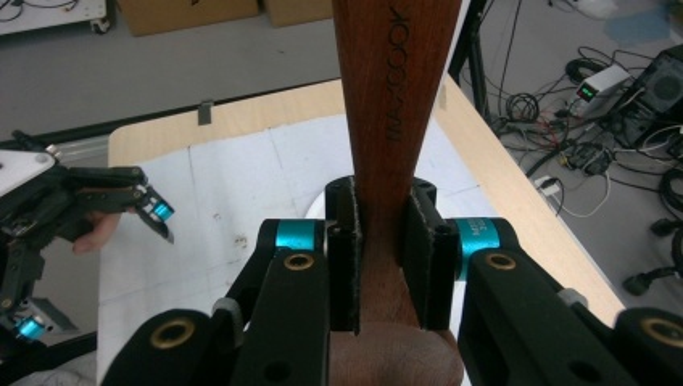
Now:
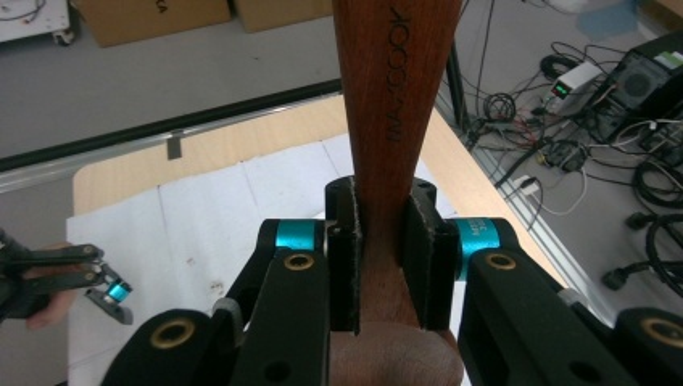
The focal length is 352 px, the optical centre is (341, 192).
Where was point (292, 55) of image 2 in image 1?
[316, 50]
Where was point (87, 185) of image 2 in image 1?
[122, 144]
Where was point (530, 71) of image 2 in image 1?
[555, 74]
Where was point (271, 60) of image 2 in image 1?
[296, 54]
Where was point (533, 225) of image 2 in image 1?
[554, 227]
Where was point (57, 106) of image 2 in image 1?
[90, 90]
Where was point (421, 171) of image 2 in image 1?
[444, 145]
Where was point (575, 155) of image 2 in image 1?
[599, 158]
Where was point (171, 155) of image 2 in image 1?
[201, 121]
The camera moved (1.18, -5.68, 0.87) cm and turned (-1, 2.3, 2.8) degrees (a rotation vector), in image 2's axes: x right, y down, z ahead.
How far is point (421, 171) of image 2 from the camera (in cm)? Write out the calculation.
Same point in image 1: (444, 145)
Lens distortion: small
Without the rotation = (444, 145) rotated by (1, -2.3, -2.8) degrees = (427, 135)
Parallax in y = 135 - 171 = -36 px
Pixels from centre = 135 - 192 = -57 px
Depth = (focal length * move down - pixels from centre * move ahead) / parallax = (352 * (-5.68) - (-57) * 0.87) / (-36) = (-1999.36 - (-49.59)) / (-36) = -1949.77 / (-36) = 54.2 cm
